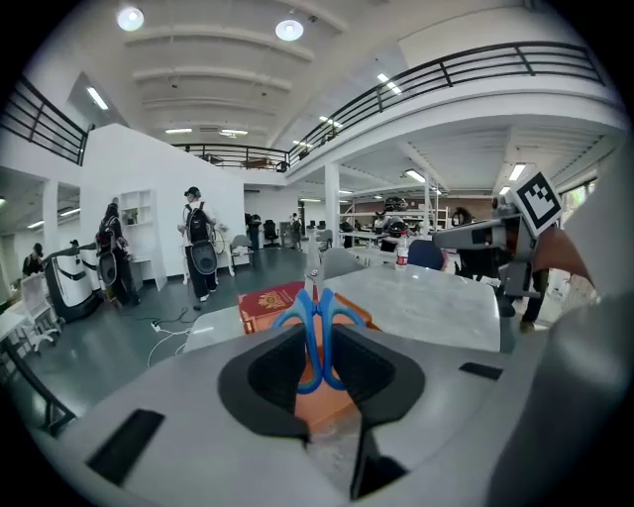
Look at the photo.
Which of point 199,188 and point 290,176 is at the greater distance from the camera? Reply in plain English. Point 290,176 sits farther back.
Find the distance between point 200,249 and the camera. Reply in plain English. Maybe 1.77 metres.
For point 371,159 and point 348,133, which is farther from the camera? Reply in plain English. Point 371,159.
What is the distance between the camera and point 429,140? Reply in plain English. Approximately 2.09 metres.
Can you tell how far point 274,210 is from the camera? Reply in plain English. About 5.67 metres from the camera.
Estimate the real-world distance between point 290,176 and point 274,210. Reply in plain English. About 1.57 metres apart.
